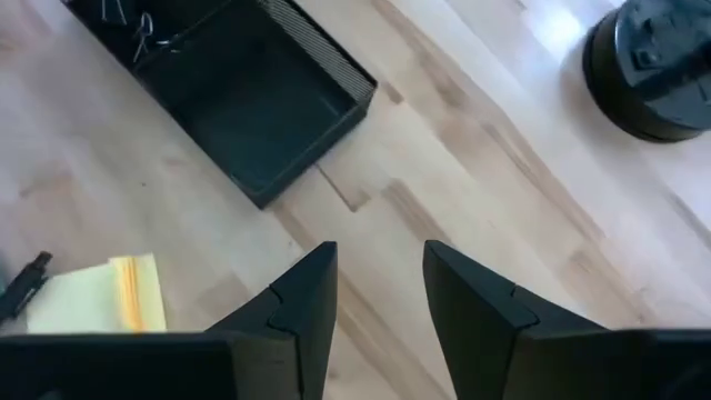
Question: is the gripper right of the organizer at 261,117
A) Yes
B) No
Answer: A)

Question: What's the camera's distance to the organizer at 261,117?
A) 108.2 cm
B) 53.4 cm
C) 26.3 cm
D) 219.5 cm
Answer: C)

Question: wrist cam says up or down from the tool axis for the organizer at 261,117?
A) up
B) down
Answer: A)

